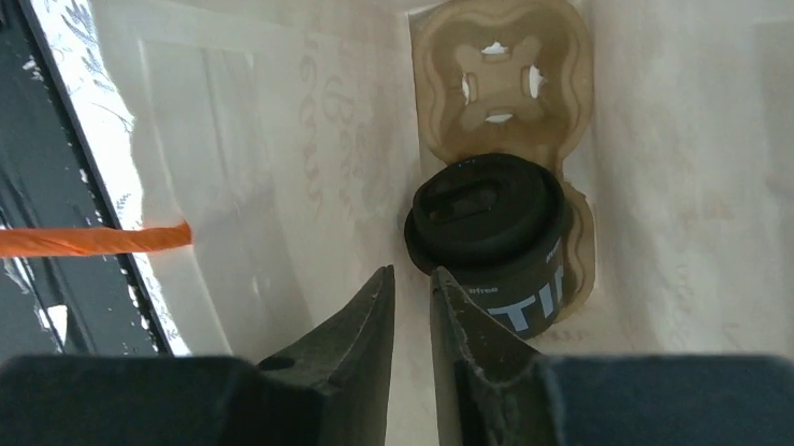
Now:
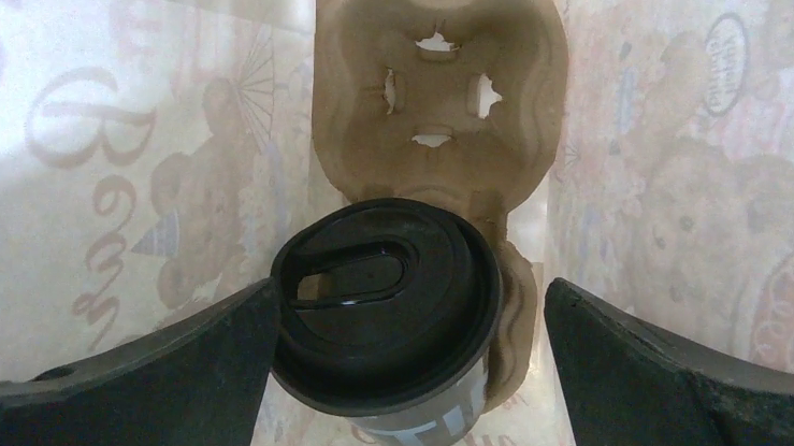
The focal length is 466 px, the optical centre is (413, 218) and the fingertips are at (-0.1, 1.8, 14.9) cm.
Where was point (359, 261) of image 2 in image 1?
[468, 194]
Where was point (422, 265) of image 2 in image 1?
[511, 190]
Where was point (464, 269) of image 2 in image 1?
[540, 191]
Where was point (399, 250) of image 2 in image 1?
[494, 184]
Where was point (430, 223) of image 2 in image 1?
[512, 164]
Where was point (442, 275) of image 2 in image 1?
[526, 199]
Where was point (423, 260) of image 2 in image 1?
[511, 187]
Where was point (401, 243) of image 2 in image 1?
[495, 179]
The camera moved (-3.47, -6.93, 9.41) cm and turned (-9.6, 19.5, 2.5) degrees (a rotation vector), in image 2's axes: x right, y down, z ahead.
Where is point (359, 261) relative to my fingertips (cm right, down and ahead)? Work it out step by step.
In image 1: (468, 194)
Lens distortion: small
With the camera's turn undone = (468, 194) rotated by (9.6, -19.5, -2.5) degrees = (303, 113)
Disparity in y = 113 - 261 = -148 px
Pixels from centre = 113 - 218 = -105 px
Depth = (focal length · move down - pixels from centre · move ahead) / disparity = (466 · (-6.93) - (-105) · 9.41) / (-148) = (-3229.38 - (-988.05)) / (-148) = -2241.33 / (-148) = 15.1 cm
Right of the camera = (x - centre x) · depth / focal length = (359 - 413) · 15.1 / 466 = -1.7 cm
Down from the camera = (y - centre y) · depth / focal length = (261 - 218) · 15.1 / 466 = 1.4 cm
Offset = (right, down, depth) - fingertips = (-1.7, 1.4, 15.1) - (-0.1, 1.8, 14.9) = (-1.6, -0.4, 0.2) cm
Between the fingers? yes
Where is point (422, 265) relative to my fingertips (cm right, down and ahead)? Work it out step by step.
In image 1: (511, 190)
Lens distortion: small
With the camera's turn undone = (511, 190) rotated by (9.6, -19.5, -2.5) degrees = (348, 109)
Disparity in y = 109 - 265 = -156 px
Pixels from centre = 109 - 218 = -109 px
Depth = (focal length · move down - pixels from centre · move ahead) / disparity = (466 · (-6.93) - (-109) · 9.41) / (-156) = (-3229.38 - (-1025.69)) / (-156) = -2203.69 / (-156) = 14.1 cm
Right of the camera = (x - centre x) · depth / focal length = (422 - 413) · 14.1 / 466 = 0.3 cm
Down from the camera = (y - centre y) · depth / focal length = (265 - 218) · 14.1 / 466 = 1.4 cm
Offset = (right, down, depth) - fingertips = (0.3, 1.4, 14.1) - (-0.1, 1.8, 14.9) = (0.4, -0.4, -0.8) cm
Between the fingers? yes
